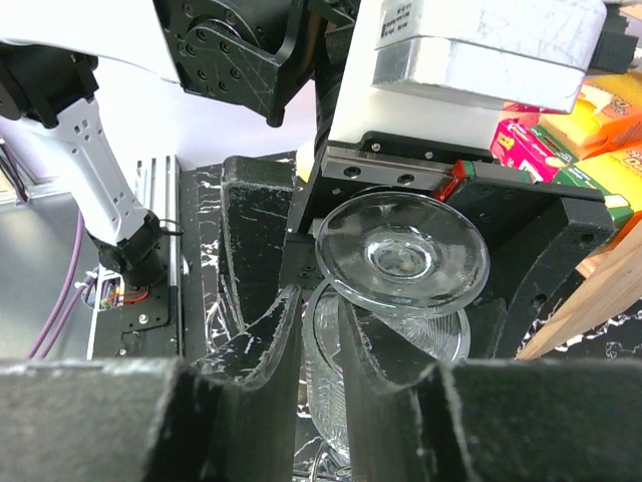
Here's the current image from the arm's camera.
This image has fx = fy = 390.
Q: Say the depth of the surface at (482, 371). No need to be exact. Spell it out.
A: Three centimetres
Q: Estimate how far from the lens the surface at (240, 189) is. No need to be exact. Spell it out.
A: Eleven centimetres
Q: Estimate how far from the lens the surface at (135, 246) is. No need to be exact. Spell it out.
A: Fifty-four centimetres
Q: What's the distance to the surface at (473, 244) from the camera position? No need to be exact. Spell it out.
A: Fourteen centimetres
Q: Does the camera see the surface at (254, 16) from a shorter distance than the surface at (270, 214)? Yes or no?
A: No
